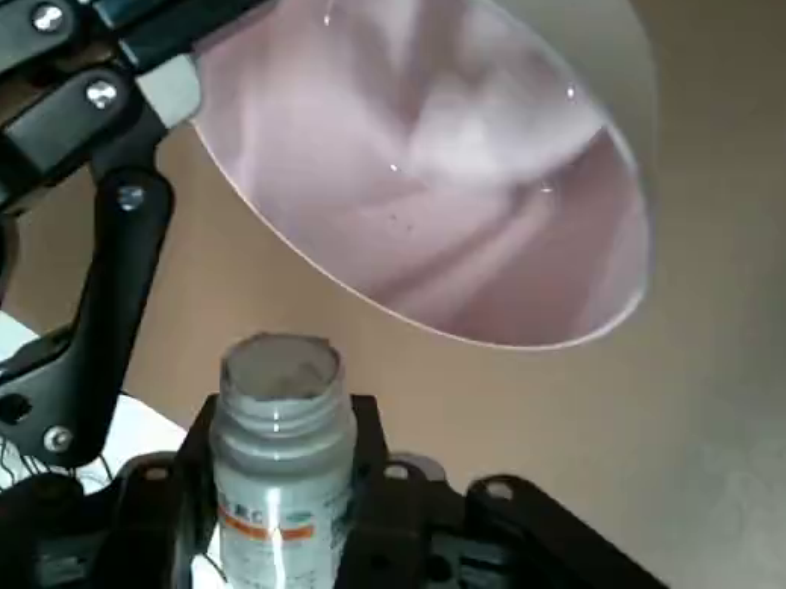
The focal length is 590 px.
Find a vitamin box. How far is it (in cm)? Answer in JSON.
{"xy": [274, 426], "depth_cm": 11.6}
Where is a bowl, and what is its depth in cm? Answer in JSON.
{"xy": [444, 165], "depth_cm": 20.5}
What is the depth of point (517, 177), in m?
0.193
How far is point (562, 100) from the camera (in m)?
0.175
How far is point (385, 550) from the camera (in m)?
0.080
